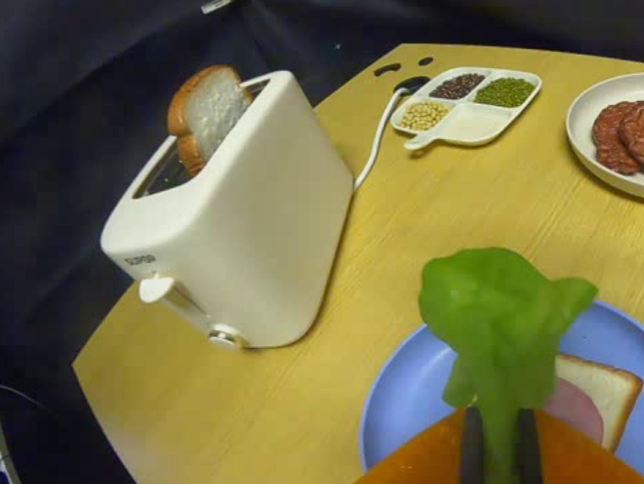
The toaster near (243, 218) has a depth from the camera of 31 centimetres.
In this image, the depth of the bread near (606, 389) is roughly 19 centimetres.
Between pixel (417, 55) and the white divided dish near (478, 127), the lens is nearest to the white divided dish near (478, 127).
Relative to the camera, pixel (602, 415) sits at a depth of 18 centimetres.
